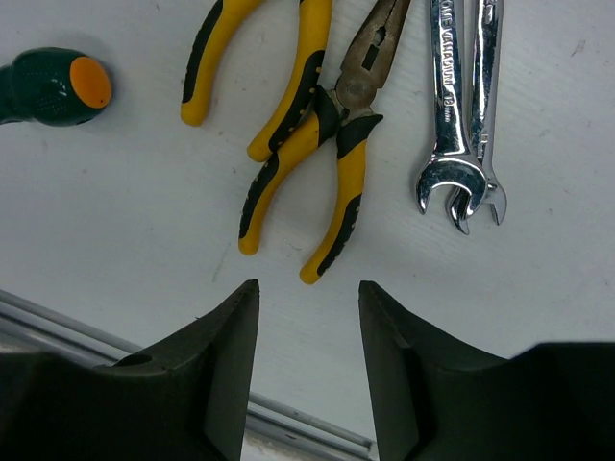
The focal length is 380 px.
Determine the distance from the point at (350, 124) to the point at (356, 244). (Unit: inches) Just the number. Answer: 3
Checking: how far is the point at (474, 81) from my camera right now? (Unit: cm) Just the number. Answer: 17
